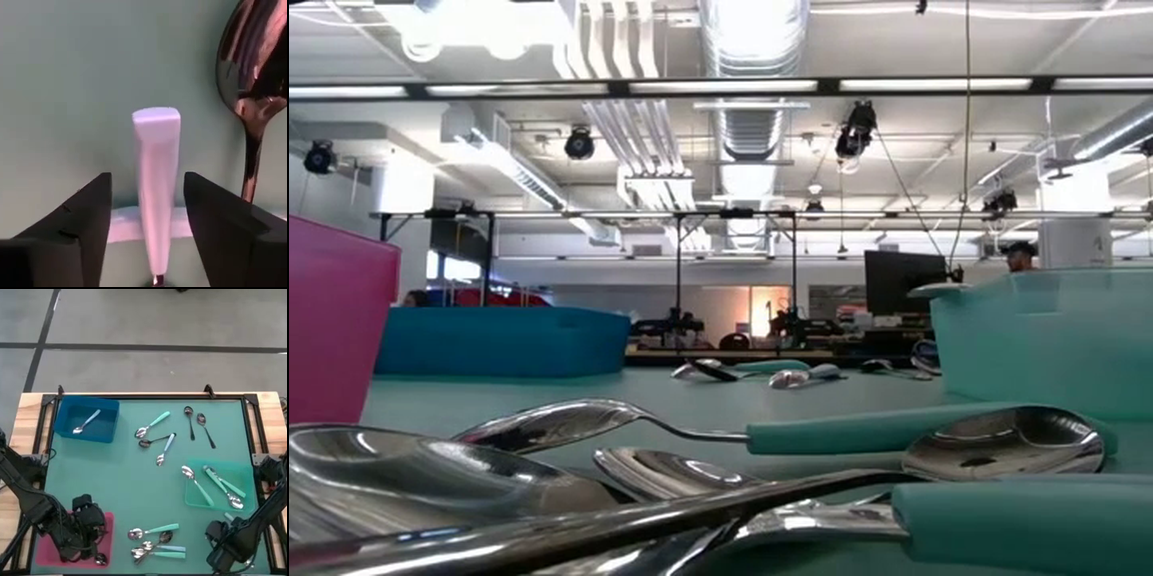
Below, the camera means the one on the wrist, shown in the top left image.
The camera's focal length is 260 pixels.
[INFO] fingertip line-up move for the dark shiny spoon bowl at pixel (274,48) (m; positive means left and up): -0.035, +0.055
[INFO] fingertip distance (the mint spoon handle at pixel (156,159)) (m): 0.020
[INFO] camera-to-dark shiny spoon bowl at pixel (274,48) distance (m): 0.081
